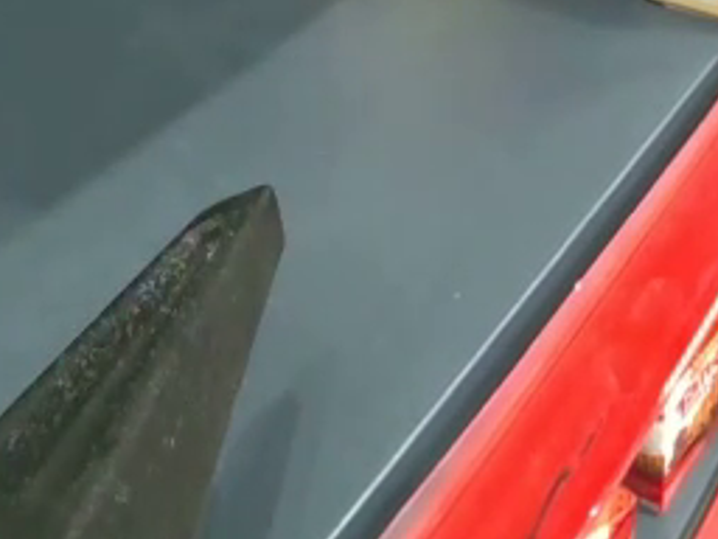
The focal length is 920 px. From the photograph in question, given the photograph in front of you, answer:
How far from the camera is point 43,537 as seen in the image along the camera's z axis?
0.08m

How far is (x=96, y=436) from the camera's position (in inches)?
3.58

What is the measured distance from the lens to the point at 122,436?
9.1 cm

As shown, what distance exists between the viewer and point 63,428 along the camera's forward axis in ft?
0.30

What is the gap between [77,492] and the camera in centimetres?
8.5
